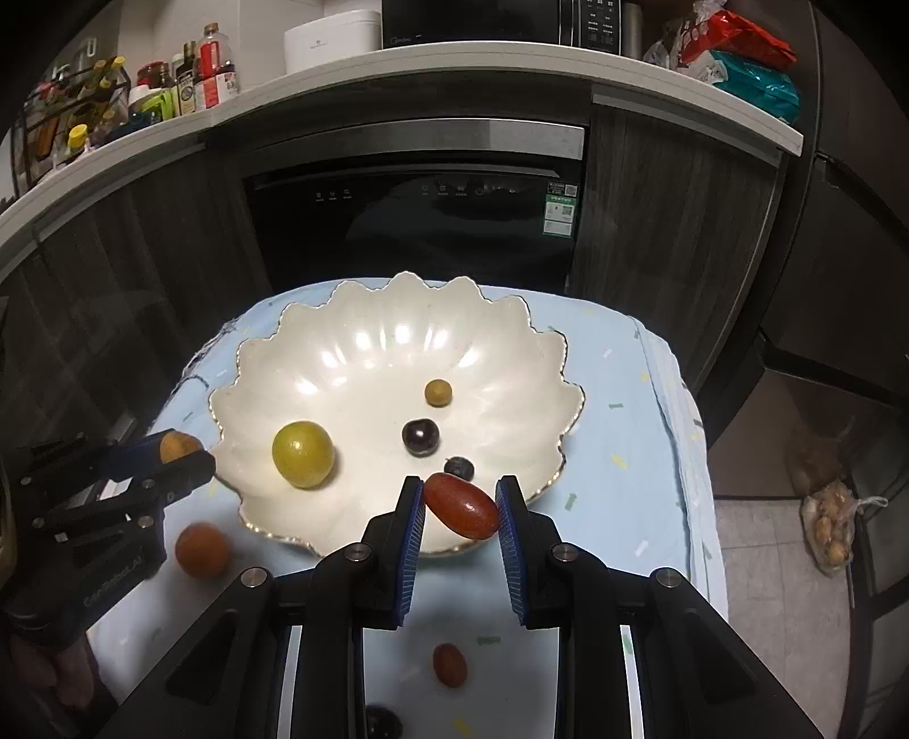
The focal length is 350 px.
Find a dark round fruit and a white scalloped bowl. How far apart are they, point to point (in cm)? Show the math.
Dark round fruit: at (421, 435), depth ≈ 25.5 cm
White scalloped bowl: at (351, 365), depth ≈ 33.0 cm
Offset in the image plane ≈ 9.6 cm
Depth offset = 33.0 − 25.5 = 7.5 cm
Total distance = √(offset in the image plane² + depth offset²) = √(9.6² + 7.5²) = 12.2 cm
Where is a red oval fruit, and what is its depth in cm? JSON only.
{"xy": [462, 506], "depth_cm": 10.5}
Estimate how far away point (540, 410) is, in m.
0.256
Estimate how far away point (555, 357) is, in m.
0.263
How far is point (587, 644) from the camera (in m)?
0.046
